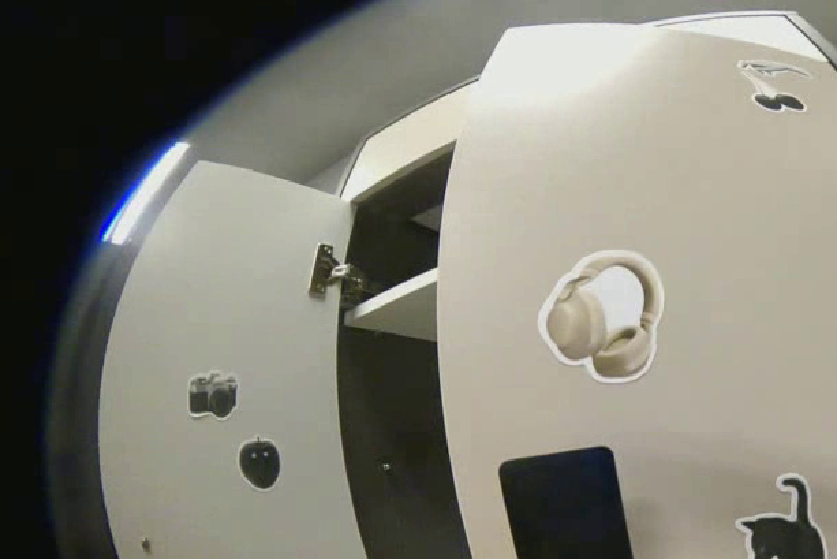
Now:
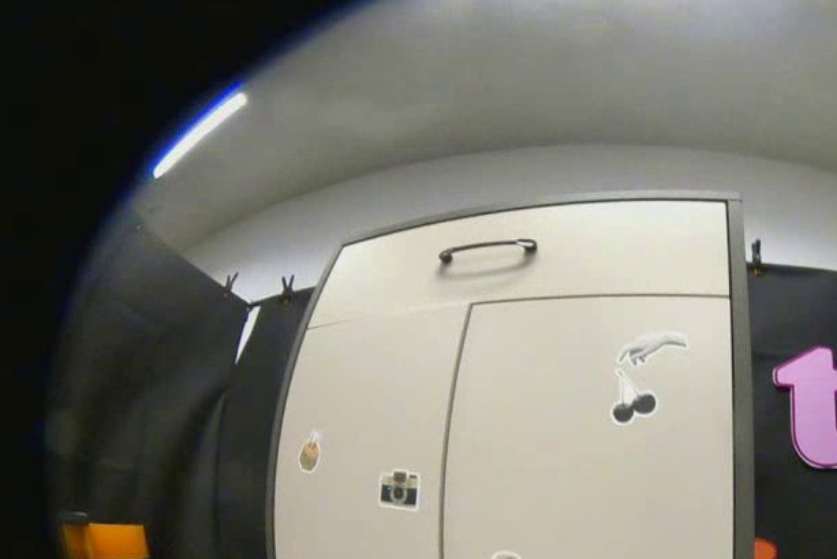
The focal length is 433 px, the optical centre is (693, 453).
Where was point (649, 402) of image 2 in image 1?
[791, 110]
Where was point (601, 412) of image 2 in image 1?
[729, 122]
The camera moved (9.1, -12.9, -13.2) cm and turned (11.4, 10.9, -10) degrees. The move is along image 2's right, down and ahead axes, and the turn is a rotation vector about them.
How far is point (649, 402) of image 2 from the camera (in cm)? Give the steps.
In image 1: (791, 110)
Lens distortion: too large to triangulate
Depth by eye ≈ 35.2 cm
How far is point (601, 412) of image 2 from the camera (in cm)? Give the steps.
In image 1: (729, 122)
Lens distortion: too large to triangulate
Depth by eye ≈ 34.7 cm
